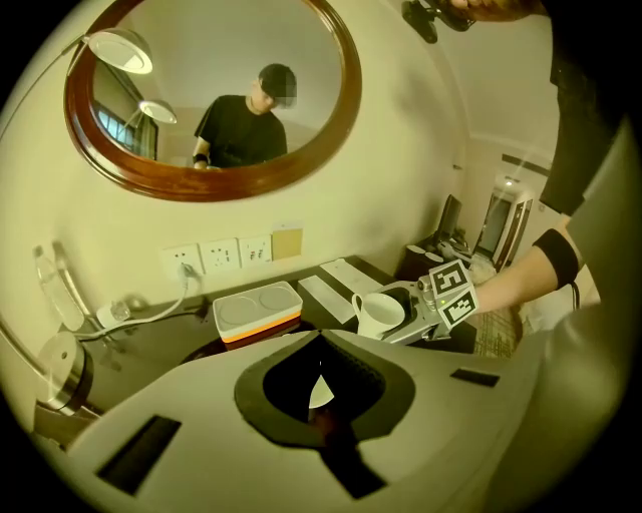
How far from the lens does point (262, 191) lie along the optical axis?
333 millimetres

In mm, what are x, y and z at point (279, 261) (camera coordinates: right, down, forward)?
(-120, 23, 467)

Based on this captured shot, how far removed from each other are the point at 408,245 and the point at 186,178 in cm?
132.9

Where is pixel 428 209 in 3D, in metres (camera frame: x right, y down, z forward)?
(1.023, -0.404, 1.181)

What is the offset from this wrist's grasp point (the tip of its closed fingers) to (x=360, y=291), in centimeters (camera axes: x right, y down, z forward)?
(12.6, 6.4, 34.5)

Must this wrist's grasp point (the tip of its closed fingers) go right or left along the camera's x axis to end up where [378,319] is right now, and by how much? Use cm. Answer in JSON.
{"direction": "right", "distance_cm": 10.9}

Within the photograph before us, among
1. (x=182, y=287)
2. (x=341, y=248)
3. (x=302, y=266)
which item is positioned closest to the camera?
(x=182, y=287)

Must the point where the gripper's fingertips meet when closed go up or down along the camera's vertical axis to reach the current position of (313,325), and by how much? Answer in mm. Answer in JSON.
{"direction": "down", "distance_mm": 111}

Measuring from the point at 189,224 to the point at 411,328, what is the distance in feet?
1.60

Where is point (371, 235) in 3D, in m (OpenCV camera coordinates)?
(0.271, -0.089, 0.730)

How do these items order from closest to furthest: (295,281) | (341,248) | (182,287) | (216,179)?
(216,179), (182,287), (295,281), (341,248)

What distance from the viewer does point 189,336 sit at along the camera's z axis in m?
0.24

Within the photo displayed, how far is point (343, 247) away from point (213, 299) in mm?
500

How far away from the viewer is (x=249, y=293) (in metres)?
0.33

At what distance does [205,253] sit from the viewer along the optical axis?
0.32 m

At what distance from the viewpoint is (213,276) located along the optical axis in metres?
0.35

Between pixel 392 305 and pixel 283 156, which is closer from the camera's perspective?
pixel 392 305

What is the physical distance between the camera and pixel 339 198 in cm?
51.2

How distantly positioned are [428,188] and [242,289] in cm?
142.8

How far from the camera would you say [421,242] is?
1.25 metres

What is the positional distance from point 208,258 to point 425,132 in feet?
4.32

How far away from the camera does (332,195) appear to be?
0.49 meters

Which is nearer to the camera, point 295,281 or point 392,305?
point 392,305

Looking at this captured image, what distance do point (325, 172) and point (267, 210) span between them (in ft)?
0.71

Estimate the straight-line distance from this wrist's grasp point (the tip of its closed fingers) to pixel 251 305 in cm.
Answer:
25.2

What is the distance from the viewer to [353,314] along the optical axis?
36.9cm

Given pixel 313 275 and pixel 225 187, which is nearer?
pixel 225 187
